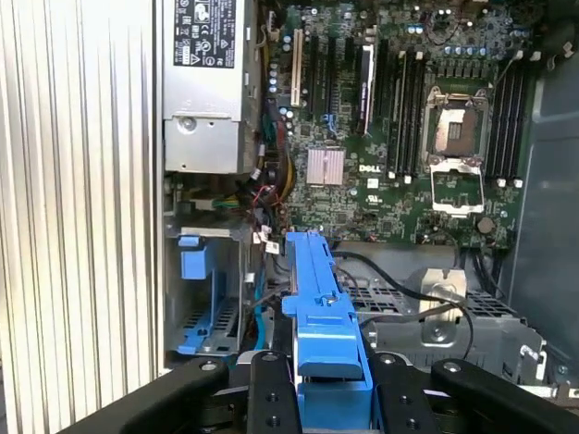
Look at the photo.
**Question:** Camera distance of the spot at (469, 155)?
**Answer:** It's about 45 centimeters away.

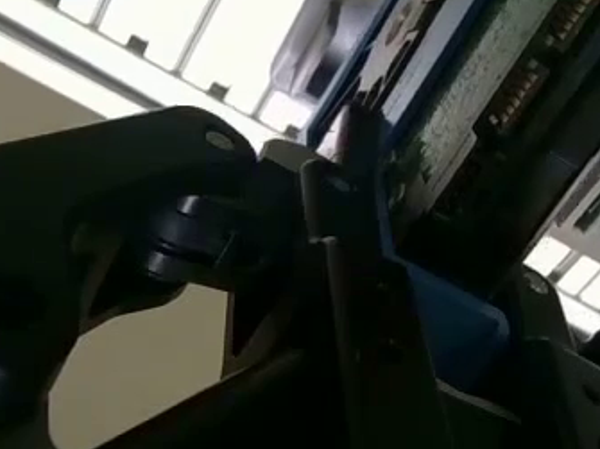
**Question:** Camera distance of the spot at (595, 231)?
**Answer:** It's about 33 centimeters away.

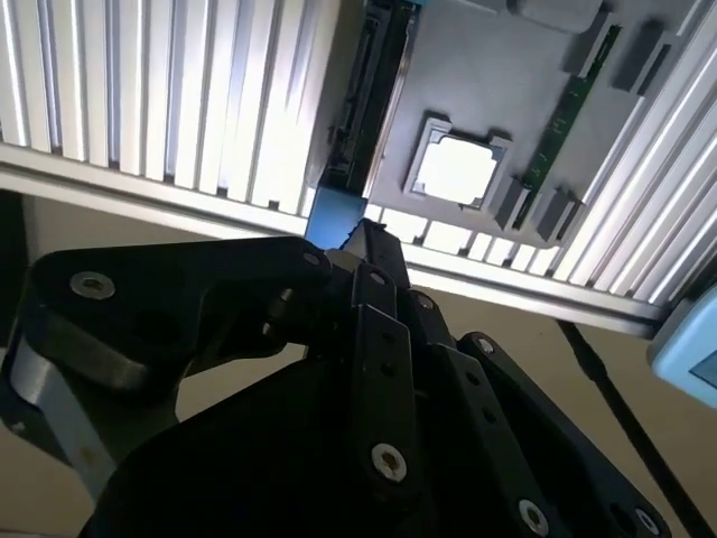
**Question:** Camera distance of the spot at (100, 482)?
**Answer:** It's about 6 centimeters away.

